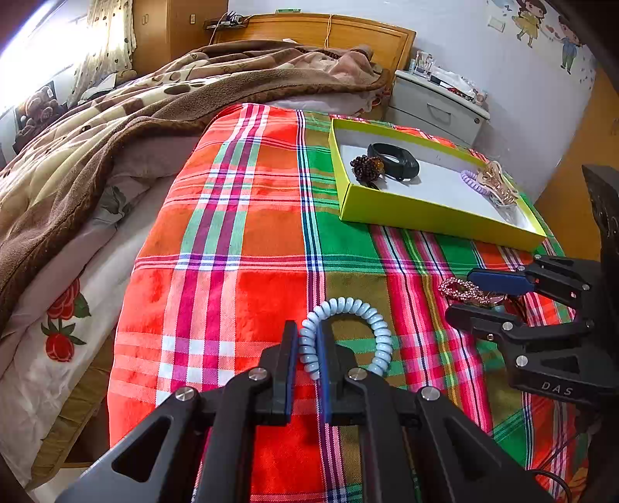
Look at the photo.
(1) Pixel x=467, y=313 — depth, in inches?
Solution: ~4.9 inches
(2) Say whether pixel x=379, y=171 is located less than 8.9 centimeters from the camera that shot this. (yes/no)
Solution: no
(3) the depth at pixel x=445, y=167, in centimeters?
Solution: ~27.5 centimeters
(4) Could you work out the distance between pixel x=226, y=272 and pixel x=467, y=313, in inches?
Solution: ~6.1 inches
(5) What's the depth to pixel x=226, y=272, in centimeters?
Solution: ~13.9 centimeters
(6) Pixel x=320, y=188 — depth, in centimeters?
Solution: ~20.2 centimeters
